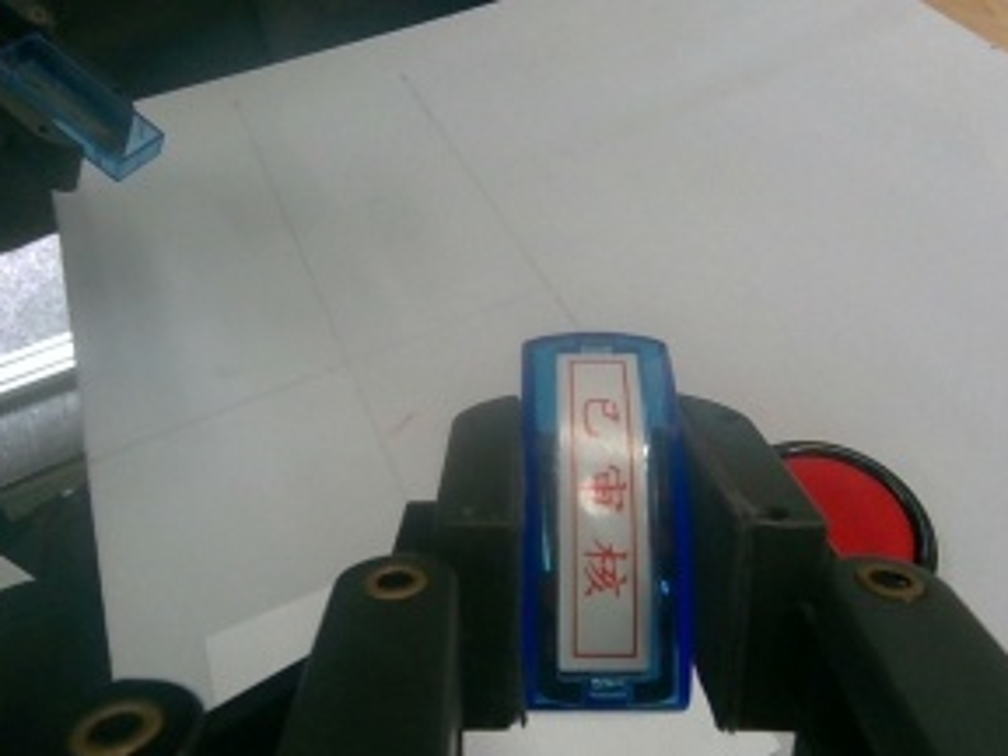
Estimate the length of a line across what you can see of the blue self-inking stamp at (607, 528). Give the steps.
Physical size ≈ 4.9 cm
Opposite edges: (605, 333), (609, 708)
Apparent size = sqrt((609 - 605)^2 + (708 - 333)^2) = 375 px
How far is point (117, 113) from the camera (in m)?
0.256
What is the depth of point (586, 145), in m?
0.389
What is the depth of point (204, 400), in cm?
30.9
